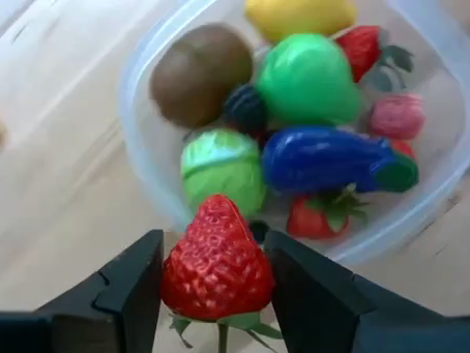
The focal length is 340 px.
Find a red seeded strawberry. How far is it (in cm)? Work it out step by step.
Position in the image: (216, 262)
Opposite edges: (179, 240), (269, 302)
Size in the image = sqrt((269 - 179)^2 + (302 - 240)^2) = 109 px
Real size: about 3.0 cm
Distance from the camera = focal length * real size / size in the image = 340 * 3.0 / 109 = 9.4 cm
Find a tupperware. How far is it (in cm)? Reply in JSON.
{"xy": [167, 186], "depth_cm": 23.8}
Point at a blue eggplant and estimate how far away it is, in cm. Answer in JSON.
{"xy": [328, 162], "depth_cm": 17.0}
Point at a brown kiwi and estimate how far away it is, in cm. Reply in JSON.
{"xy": [201, 74], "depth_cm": 19.1}
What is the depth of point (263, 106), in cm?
18.4
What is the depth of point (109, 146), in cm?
25.3
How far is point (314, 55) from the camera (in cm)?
17.7
